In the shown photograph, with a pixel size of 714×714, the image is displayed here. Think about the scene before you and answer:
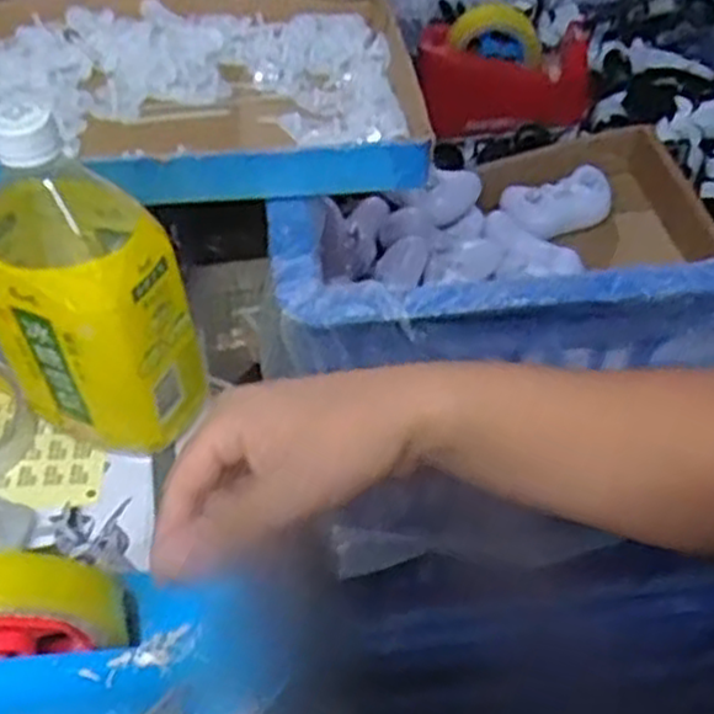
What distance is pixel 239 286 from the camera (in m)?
0.64

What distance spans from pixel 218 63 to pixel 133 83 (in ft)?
0.20

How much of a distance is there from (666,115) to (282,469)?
87.1cm

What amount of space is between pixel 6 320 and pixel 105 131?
0.16m

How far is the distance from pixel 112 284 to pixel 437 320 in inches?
6.66

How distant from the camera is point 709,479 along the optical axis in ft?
1.21

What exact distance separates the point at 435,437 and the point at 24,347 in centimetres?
24.4

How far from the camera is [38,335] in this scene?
462 millimetres

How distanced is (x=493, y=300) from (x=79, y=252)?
0.24 metres

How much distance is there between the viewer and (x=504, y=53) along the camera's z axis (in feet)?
3.37

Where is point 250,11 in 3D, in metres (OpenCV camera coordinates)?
(-0.074, -0.238, 0.653)

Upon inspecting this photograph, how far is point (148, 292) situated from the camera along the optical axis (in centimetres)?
45.8

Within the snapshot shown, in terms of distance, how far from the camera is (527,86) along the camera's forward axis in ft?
3.45

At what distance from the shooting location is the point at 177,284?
48.4 cm

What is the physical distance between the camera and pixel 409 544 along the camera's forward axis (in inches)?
23.85

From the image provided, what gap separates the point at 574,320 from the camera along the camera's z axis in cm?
49.5

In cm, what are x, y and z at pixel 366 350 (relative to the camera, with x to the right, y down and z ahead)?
(0.6, -0.2, 49.1)

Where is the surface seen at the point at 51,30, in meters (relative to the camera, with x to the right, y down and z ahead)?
(-0.206, -0.216, 0.631)
